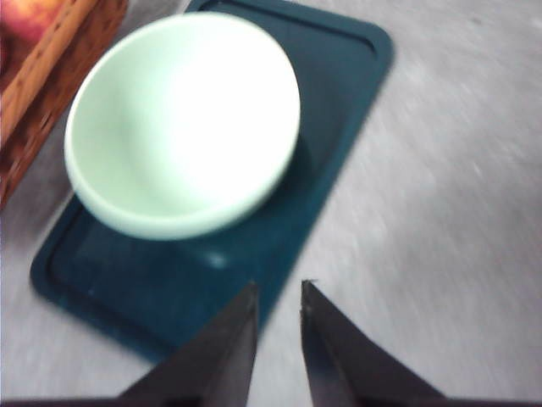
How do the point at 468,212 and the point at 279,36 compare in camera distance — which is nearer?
the point at 468,212

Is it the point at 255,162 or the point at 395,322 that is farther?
the point at 255,162

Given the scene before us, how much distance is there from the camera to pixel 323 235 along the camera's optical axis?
0.241 meters

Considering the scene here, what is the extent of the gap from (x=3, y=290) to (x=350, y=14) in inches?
12.34

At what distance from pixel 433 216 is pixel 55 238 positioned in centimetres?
24.8

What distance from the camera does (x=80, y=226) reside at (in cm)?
26.5

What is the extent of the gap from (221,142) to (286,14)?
0.110 m

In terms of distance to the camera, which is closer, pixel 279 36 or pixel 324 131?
pixel 324 131

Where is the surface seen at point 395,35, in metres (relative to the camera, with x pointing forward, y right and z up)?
(0.273, 0.083, 0.118)

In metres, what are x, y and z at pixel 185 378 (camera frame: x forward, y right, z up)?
(0.072, -0.017, -0.033)

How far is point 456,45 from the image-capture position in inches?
10.35

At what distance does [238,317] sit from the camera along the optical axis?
98 millimetres

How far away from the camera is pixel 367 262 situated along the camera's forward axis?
0.760ft

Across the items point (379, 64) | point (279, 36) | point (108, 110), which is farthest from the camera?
point (279, 36)

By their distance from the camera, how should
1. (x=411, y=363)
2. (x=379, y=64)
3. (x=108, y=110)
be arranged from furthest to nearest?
(x=379, y=64), (x=108, y=110), (x=411, y=363)

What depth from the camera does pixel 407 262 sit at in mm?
228

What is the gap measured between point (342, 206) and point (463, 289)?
8.4 cm

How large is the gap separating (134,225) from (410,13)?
0.237 metres

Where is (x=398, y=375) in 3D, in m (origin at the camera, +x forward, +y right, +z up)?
(0.073, 0.023, -0.033)

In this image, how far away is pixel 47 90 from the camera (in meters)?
0.268

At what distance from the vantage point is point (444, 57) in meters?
0.262

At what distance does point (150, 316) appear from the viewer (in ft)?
0.783

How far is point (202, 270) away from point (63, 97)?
173mm
